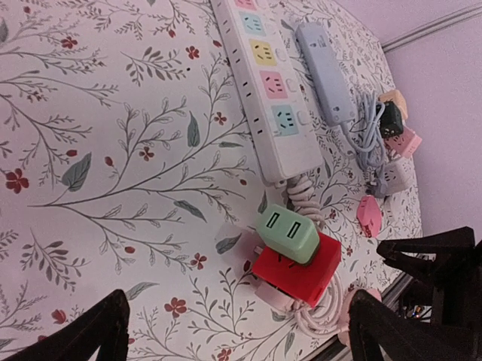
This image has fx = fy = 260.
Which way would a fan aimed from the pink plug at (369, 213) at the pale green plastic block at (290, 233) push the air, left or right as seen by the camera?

Left.

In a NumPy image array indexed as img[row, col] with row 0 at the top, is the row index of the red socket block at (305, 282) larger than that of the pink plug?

Yes.

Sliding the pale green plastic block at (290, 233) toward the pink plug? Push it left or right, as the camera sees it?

Right.

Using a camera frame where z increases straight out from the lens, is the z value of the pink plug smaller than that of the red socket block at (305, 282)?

No.

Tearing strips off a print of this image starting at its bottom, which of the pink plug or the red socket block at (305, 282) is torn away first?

The red socket block.

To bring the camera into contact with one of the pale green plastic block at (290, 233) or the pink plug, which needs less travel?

The pale green plastic block.

